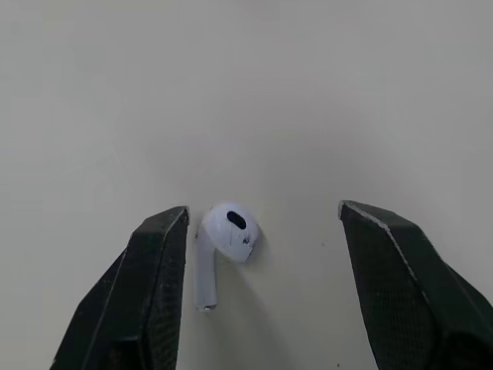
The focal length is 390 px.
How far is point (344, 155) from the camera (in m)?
0.120
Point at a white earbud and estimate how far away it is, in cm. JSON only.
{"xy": [227, 231], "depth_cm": 10.9}
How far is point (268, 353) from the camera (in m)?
0.106
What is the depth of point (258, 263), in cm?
11.2
